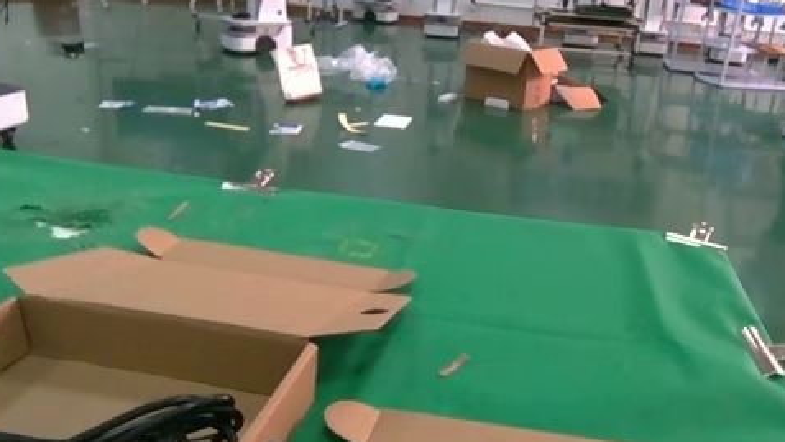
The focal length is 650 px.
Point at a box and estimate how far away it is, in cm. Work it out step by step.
Pixel: (500, 71)
Opposite edges: (466, 71), (551, 80)
Size in pixels = √((551 - 466)² + (80 - 71)²) = 85 px
Actual size ≈ 60.8 cm
Depth = focal length × actual size / size in pixels = 650 × 60.8 / 85 = 464.9 cm
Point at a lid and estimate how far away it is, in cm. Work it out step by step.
Pixel: (160, 244)
Opposite edges: (139, 240), (408, 285)
Size in pixels = √((408 - 139)² + (285 - 240)²) = 273 px
Actual size ≈ 29.8 cm
Depth = focal length × actual size / size in pixels = 650 × 29.8 / 273 = 71.0 cm
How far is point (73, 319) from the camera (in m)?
0.498
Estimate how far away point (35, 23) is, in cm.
583.2
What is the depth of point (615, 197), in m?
3.156
